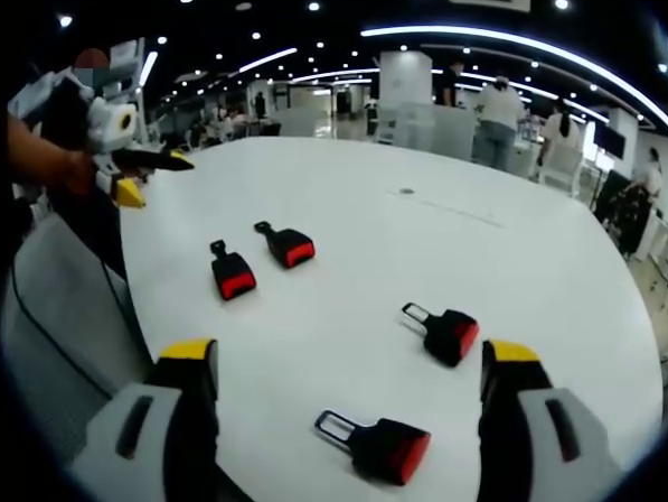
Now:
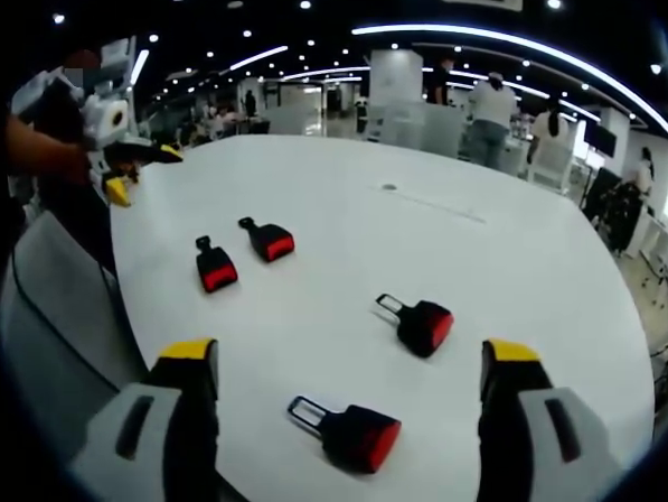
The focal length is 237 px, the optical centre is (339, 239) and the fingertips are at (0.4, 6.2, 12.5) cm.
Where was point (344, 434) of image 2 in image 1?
[374, 448]
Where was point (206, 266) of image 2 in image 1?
[222, 272]
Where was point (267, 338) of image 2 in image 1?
[291, 349]
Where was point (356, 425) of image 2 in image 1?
[386, 438]
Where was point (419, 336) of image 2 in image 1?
[446, 346]
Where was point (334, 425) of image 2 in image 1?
[363, 439]
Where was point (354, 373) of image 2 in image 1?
[382, 385]
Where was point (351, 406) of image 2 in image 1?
[382, 419]
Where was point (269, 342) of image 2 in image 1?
[292, 353]
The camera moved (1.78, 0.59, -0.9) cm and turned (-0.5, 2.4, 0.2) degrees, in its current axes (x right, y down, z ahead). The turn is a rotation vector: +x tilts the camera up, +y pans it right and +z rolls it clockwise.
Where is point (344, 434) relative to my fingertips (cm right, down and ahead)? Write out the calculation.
Same point in image 1: (374, 448)
Lens distortion: too large to triangulate
Depth ≈ 12.8 cm
Right of the camera ≈ 0.4 cm
Down from the camera ≈ 14.1 cm
Offset = (right, down, depth) - fingertips = (0.4, 14.1, 12.8) - (0.4, 6.2, 12.5) = (0.0, 7.9, 0.3) cm
Is that point where the fingertips would close? no
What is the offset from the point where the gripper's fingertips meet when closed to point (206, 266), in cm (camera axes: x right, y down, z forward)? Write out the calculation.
Same point in image 1: (222, 272)
Lens distortion: too large to triangulate
Depth ≈ 27.3 cm
Right of the camera ≈ -17.4 cm
Down from the camera ≈ 3.5 cm
Offset = (right, down, depth) - fingertips = (-17.4, 3.5, 27.3) - (0.4, 6.2, 12.5) = (-17.8, -2.7, 14.8) cm
Is that point where the fingertips would close? no
